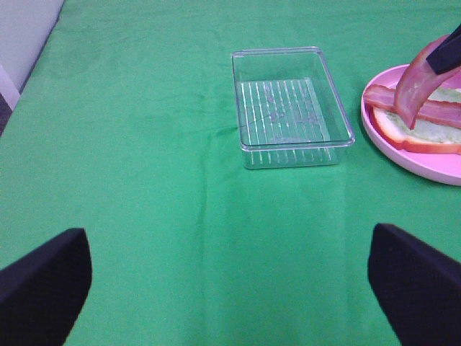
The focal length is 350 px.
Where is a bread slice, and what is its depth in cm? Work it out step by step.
Position in the image: (429, 137)
Opposite edges: (411, 151), (419, 119)
Apparent span = √((419 − 411)² + (151 − 119)²) = 33 px
True span ≈ 4.4 cm
Distance = focal length × true span ÷ apparent span = 350 × 4.4 ÷ 33 = 46.7 cm
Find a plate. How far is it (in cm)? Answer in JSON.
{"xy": [437, 167], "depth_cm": 43.9}
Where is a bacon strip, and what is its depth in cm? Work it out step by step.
Position in the image: (420, 81)
Opposite edges: (409, 65), (436, 87)
Apparent span = √((436 − 409)² + (87 − 65)²) = 35 px
True span ≈ 4.0 cm
Distance = focal length × true span ÷ apparent span = 350 × 4.0 ÷ 35 = 40.0 cm
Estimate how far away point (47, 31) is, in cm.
65.3
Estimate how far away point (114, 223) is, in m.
0.402
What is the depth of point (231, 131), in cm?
49.0
